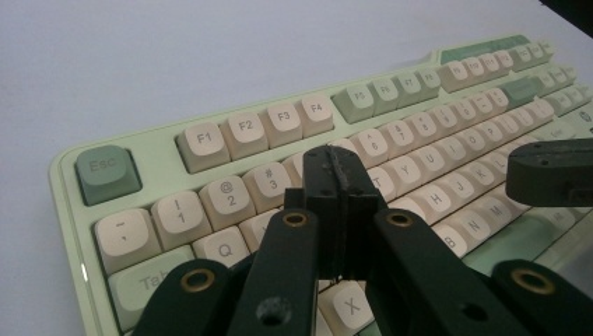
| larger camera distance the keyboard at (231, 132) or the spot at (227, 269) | the keyboard at (231, 132) |
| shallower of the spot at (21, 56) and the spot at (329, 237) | the spot at (329, 237) |
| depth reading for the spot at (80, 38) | 8 inches |
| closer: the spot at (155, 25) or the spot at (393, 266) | the spot at (393, 266) |
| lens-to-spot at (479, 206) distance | 6 inches |
